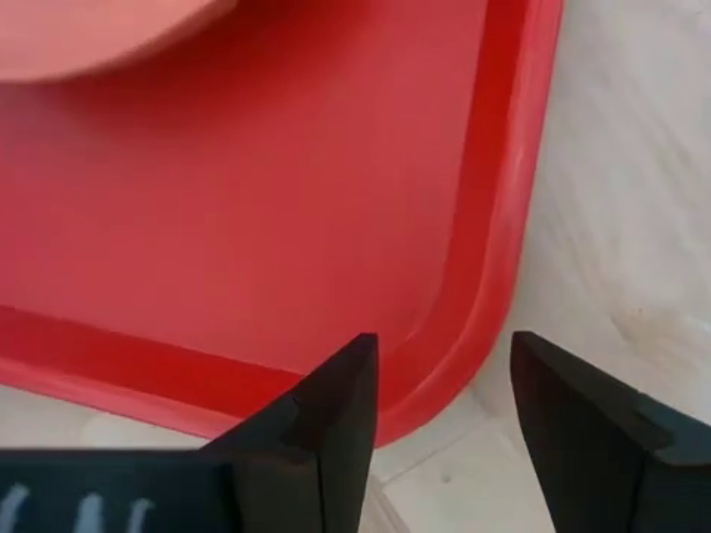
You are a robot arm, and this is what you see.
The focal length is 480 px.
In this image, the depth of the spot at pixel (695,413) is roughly 13.1 cm.
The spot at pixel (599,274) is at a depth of 14.0 cm.
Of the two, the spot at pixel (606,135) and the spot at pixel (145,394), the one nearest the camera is the spot at pixel (606,135).
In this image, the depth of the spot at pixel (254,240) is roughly 17.2 cm.
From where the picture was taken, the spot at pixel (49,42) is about 18.9 cm away.
